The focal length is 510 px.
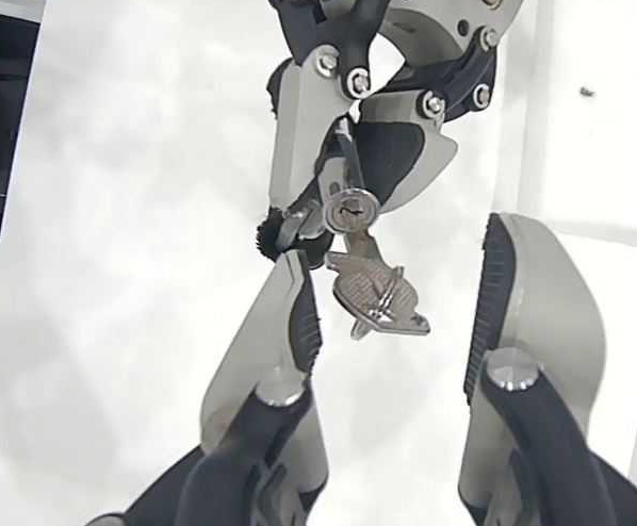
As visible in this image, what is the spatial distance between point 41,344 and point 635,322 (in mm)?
535

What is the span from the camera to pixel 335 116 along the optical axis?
0.169 metres

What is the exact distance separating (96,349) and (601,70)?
51.5 cm

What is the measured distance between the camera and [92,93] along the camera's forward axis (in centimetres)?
46.2

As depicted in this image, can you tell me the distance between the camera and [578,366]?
0.089 meters

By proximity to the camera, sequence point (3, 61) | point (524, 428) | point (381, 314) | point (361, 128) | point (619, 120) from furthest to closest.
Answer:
1. point (3, 61)
2. point (619, 120)
3. point (361, 128)
4. point (381, 314)
5. point (524, 428)

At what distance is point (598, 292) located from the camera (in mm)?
446

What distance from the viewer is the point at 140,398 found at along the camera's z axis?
1.546 feet

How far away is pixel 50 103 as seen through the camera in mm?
465

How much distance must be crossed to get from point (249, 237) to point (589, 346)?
1.278 ft

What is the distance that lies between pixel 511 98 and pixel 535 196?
0.093 metres

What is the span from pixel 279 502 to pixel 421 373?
397 millimetres

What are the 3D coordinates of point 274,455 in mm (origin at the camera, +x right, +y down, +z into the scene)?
(-7, 29, 80)

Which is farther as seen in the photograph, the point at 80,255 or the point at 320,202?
the point at 80,255

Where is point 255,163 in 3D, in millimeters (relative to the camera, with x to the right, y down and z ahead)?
(-56, -84, 457)

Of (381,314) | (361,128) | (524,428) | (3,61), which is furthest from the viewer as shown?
(3,61)

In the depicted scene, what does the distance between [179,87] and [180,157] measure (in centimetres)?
5.9

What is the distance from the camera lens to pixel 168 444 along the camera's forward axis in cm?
47.2

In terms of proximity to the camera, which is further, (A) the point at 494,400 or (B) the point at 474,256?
(B) the point at 474,256

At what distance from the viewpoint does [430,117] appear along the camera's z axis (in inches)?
6.79

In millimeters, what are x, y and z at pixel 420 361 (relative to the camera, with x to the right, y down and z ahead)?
(88, 91, 457)

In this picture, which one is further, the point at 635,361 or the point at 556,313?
the point at 635,361

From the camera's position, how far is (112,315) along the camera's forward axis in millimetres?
470
